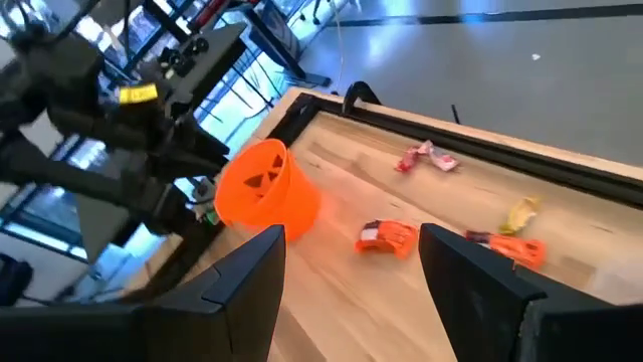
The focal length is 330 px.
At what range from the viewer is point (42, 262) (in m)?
2.724

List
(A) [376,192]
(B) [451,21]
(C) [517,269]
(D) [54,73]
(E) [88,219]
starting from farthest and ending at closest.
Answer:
1. (B) [451,21]
2. (E) [88,219]
3. (A) [376,192]
4. (D) [54,73]
5. (C) [517,269]

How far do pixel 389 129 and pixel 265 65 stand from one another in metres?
2.809

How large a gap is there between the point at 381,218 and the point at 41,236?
11.220ft

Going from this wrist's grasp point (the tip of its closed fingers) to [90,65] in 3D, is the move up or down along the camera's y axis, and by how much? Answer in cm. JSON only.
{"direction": "up", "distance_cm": 14.4}

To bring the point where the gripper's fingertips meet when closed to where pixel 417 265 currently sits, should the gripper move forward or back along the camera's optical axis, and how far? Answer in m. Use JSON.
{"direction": "forward", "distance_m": 0.287}

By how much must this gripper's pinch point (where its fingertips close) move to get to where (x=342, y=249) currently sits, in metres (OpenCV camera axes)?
(0.008, 0.079, 0.366)

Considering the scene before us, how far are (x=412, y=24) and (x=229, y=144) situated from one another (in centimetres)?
174.1

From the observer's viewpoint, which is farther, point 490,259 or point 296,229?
point 296,229

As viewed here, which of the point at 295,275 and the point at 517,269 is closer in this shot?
the point at 517,269

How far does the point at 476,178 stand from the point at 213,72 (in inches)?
30.94

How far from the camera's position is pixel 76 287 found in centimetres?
287.5

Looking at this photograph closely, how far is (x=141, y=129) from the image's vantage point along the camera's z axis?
410mm

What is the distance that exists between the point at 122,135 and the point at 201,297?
42.5 cm

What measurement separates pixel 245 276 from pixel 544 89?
172.8cm

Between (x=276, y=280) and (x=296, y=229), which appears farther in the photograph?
(x=296, y=229)

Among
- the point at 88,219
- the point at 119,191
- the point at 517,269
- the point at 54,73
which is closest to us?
the point at 517,269

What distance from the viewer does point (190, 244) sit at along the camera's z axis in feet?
2.220

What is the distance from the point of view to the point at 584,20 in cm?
151.4

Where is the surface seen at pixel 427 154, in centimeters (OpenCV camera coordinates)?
(14.0, -4.0, 46.8)

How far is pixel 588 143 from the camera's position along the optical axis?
3.947ft

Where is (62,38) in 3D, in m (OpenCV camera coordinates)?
(-0.284, -0.153, 0.346)

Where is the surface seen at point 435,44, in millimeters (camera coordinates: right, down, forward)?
(670, -870, 2059)

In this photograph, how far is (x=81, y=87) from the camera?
1.155 ft

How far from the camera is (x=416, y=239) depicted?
0.416 meters

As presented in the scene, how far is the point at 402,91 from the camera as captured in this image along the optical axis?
199.9 centimetres

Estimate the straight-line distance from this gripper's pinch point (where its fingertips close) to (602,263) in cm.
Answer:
30.7
